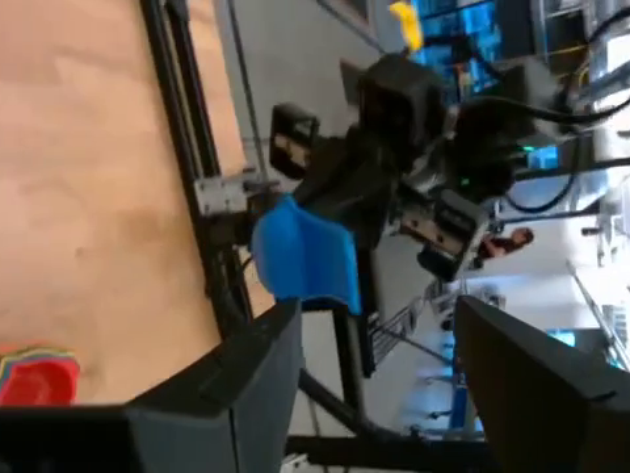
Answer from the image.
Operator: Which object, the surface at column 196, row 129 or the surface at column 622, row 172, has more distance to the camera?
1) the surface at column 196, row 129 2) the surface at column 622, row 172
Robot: 2
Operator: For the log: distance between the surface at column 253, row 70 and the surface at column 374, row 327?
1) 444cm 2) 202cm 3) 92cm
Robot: 2
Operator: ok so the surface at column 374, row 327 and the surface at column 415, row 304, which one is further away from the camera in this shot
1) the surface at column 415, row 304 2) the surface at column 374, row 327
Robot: 1
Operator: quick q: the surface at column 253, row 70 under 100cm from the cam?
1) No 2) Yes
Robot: 1
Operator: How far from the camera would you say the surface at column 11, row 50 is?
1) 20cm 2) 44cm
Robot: 2
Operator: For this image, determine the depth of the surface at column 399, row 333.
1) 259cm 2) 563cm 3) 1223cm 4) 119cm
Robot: 4
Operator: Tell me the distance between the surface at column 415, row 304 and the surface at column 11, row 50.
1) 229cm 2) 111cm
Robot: 2
